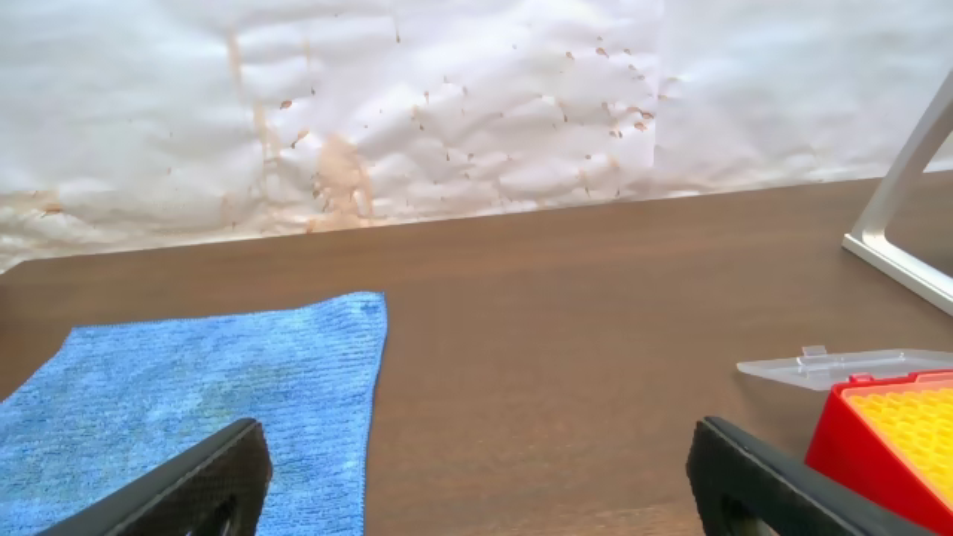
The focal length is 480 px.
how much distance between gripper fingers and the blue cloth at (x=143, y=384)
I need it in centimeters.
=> around 39.3 centimeters
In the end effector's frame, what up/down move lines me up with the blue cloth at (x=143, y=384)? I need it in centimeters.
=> 18.1 centimeters down
